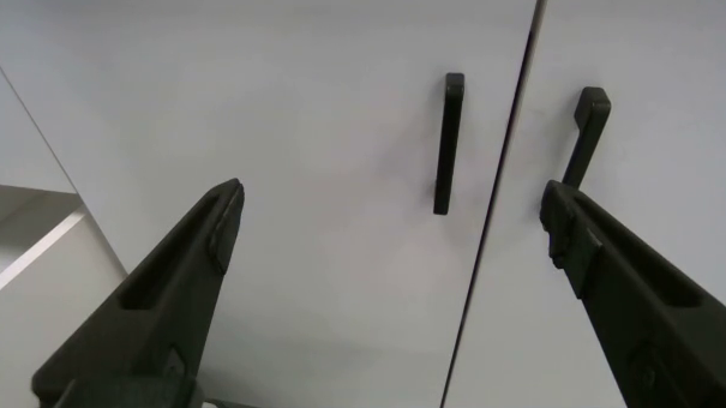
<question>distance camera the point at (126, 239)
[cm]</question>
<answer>Estimated at 38.8 cm.</answer>
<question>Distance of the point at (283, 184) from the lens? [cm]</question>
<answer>That's 29.8 cm.</answer>
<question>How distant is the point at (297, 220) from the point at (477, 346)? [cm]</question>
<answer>About 21.6 cm.</answer>
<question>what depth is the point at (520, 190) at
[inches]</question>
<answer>10.2 in.</answer>
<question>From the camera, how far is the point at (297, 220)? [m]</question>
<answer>Around 0.319 m.</answer>
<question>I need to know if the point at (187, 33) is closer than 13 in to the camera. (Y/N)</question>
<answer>Y.</answer>
